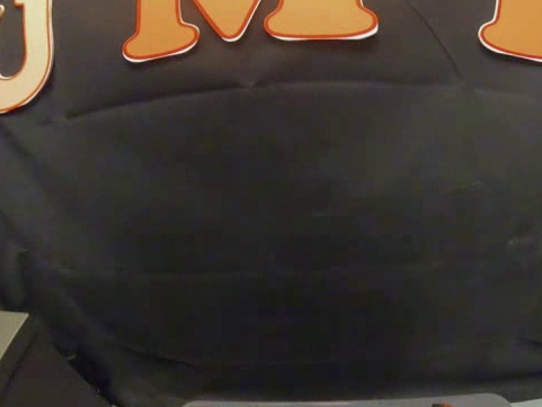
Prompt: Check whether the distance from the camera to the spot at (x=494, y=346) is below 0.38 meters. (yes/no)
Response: no

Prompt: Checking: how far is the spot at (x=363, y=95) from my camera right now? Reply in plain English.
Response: 0.505 meters.

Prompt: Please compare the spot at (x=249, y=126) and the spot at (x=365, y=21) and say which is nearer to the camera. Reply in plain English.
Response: The spot at (x=365, y=21) is in front.

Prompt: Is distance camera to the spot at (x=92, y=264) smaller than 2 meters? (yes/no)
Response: yes

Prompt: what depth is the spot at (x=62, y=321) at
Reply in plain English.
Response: Depth: 0.801 meters.

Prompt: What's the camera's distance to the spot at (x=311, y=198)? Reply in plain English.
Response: I'd say 0.589 meters.

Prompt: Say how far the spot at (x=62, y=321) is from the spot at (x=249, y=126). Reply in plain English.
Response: Roughly 0.750 meters in a straight line.

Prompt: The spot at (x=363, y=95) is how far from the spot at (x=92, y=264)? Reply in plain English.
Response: approx 0.627 meters

